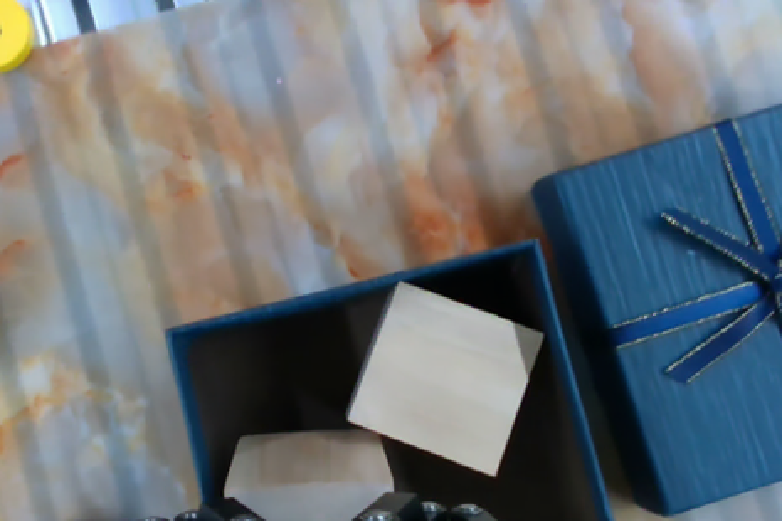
Check this for me: is the square block at (449, 363) wider than 9 centimeters?
[1] Yes
[2] No
=> 2
To bring the square block at (449, 363) to the box at (722, 434), is the motion to the right or to the left in the image?
[1] right
[2] left
=> 1
